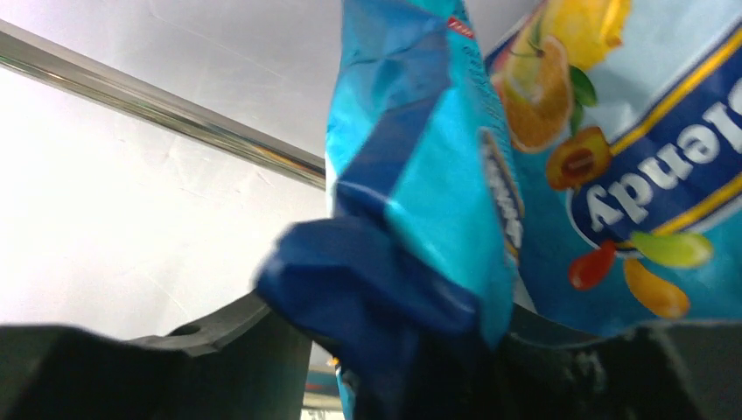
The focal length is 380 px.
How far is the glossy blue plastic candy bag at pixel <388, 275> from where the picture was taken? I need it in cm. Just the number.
7.2
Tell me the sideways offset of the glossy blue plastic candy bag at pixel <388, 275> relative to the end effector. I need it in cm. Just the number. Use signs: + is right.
+0.3
